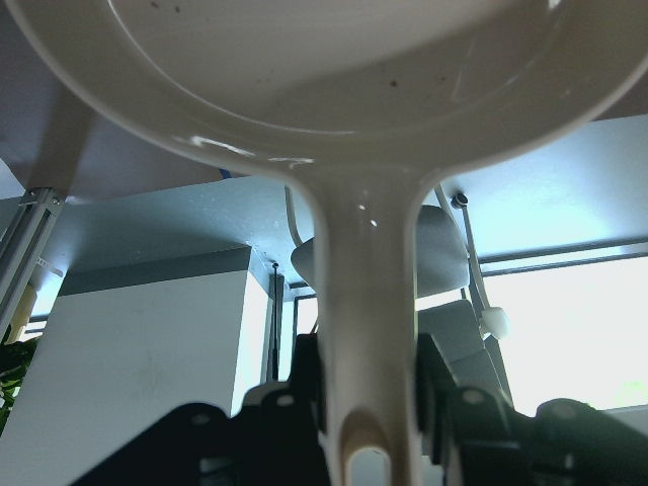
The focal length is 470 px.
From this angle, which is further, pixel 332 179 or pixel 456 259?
pixel 456 259

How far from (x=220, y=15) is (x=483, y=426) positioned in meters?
0.160

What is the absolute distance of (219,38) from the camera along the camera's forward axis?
0.175m

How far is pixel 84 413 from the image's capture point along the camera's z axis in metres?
1.712

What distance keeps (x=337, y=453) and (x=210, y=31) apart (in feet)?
0.492

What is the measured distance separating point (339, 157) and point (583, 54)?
92 millimetres

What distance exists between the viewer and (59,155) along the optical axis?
1.727 ft

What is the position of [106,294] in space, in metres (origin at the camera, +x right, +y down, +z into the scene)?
(-0.972, 0.227, 2.040)

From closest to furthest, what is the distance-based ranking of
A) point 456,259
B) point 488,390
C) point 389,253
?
1. point 488,390
2. point 389,253
3. point 456,259

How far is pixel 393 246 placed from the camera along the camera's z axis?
0.451 ft

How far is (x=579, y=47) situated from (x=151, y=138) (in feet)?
0.479

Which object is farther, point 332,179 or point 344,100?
point 344,100

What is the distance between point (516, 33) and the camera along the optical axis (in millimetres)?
174

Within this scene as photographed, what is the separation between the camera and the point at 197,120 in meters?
0.165

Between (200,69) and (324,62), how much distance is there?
46 mm

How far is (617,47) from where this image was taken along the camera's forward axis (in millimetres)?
152

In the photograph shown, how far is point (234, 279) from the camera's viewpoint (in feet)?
6.540

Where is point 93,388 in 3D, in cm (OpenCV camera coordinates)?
(-89.4, 55.0, 177.1)

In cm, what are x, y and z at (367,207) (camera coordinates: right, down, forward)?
(1.0, -1.0, 13.9)

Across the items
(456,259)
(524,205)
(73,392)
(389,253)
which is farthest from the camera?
(524,205)

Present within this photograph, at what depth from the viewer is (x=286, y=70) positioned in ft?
0.587

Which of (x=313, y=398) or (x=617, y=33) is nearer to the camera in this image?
(x=313, y=398)

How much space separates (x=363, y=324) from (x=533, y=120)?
0.087 meters
